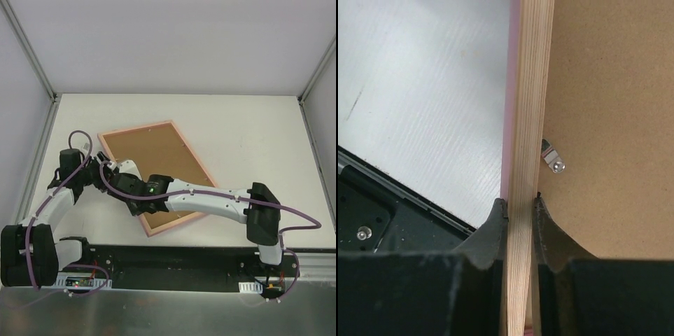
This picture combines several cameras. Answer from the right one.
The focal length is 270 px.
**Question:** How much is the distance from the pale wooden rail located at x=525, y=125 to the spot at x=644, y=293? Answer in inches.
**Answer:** 4.1 in

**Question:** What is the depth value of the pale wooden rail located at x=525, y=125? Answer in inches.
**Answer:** 5.0 in

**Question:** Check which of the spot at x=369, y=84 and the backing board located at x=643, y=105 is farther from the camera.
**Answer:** the spot at x=369, y=84

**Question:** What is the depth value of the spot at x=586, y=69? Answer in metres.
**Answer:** 0.167 m

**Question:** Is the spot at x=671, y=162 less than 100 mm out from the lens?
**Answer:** no

